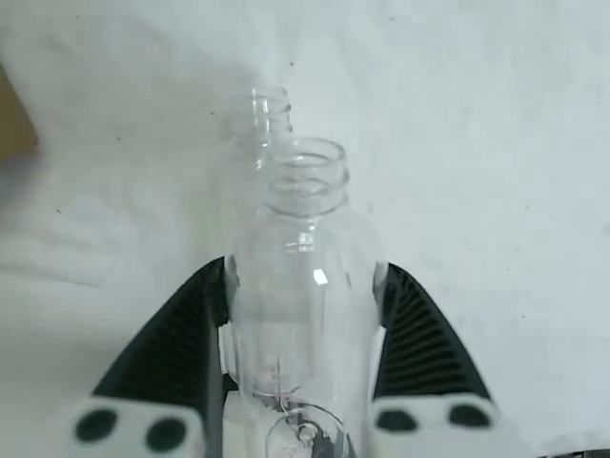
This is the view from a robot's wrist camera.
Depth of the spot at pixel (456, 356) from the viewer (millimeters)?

95 mm

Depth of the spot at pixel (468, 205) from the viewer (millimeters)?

170 mm

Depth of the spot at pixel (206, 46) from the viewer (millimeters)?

151 mm

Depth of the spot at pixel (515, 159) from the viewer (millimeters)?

162 mm

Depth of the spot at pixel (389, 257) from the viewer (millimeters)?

180 mm

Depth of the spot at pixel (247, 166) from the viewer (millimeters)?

167 mm

